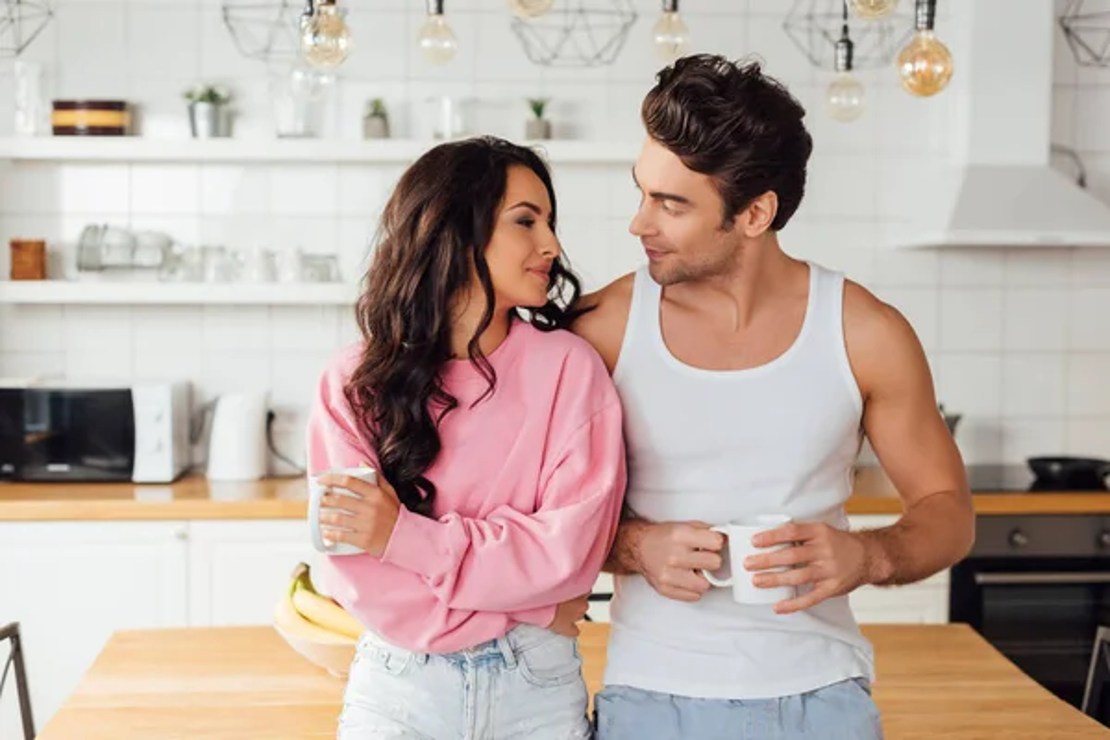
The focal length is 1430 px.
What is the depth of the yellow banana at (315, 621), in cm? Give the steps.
Endpoints: (283, 607), (354, 621)
Physical span ≈ 10.6 cm
Apparent span = √((354 − 283)² + (621 − 607)²) = 72 px
Depth = focal length × physical span / apparent span = 1430 × 10.6 / 72 = 210.5 cm
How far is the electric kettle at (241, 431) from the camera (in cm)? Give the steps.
Endpoints: (237, 392), (237, 481)
Physical span ≈ 24.5 cm
Apparent span = 481 − 392 = 89 px
Depth = focal length × physical span / apparent span = 1430 × 24.5 / 89 = 393.7 cm
